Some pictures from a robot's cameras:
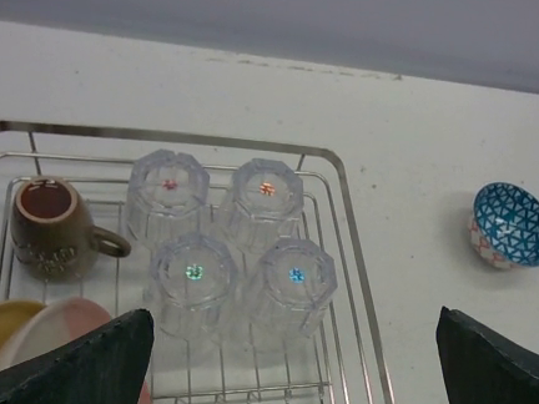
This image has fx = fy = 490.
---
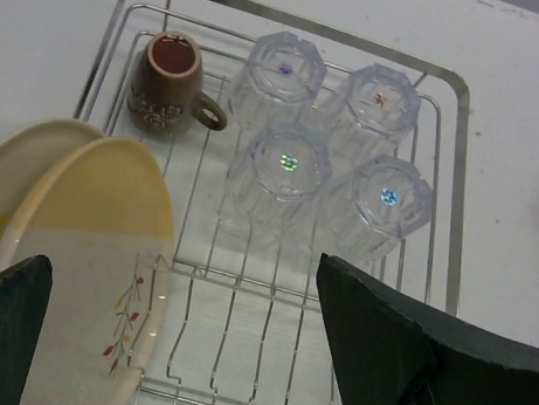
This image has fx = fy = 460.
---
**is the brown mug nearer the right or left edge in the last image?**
Left

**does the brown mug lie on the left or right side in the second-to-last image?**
Left

